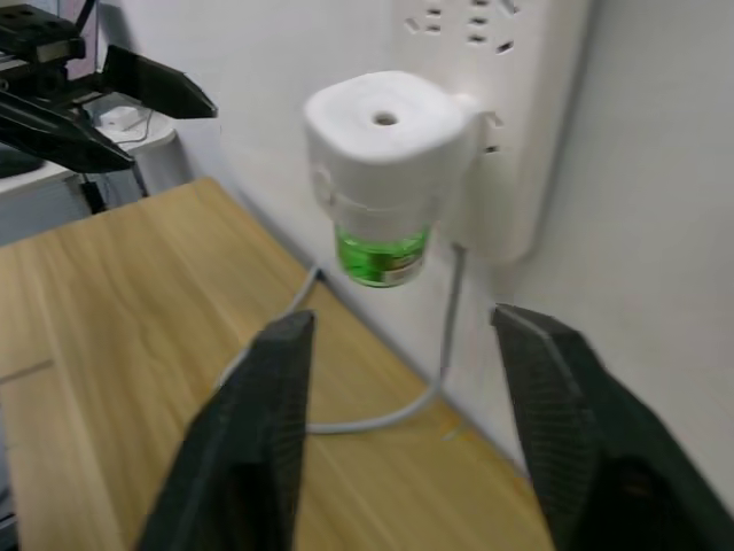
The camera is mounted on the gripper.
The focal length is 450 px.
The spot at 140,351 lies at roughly 47.5 cm from the camera.
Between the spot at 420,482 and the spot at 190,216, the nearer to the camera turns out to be the spot at 420,482.
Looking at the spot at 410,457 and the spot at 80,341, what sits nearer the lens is the spot at 410,457.
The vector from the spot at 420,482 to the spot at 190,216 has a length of 49.3 cm.
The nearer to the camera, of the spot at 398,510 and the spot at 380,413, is the spot at 398,510.
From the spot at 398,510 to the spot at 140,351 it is 31.1 cm.
